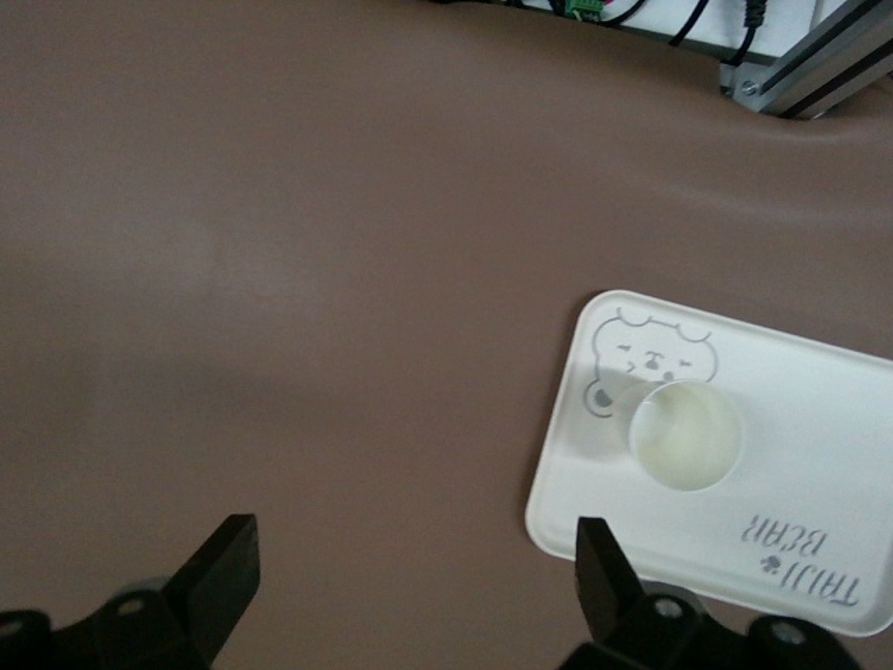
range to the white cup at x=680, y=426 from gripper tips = 335 mm
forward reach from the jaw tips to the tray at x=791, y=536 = 267 mm
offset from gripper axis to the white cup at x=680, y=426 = 195 mm to the right / 31 mm down
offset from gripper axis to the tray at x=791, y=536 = 290 mm to the right / 122 mm down
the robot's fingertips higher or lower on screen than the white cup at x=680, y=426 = lower
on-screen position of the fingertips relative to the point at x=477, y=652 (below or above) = above
